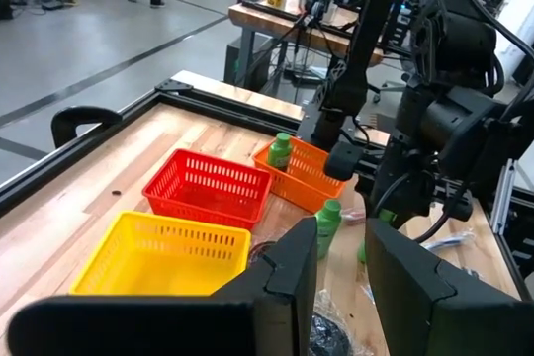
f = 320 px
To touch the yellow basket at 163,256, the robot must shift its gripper 7.6 in left, 6.6 in down and 9.5 in forward.
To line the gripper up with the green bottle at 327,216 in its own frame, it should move 0.4 in right and 5.0 in down.
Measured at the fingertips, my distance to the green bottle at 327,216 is 12.0 in.
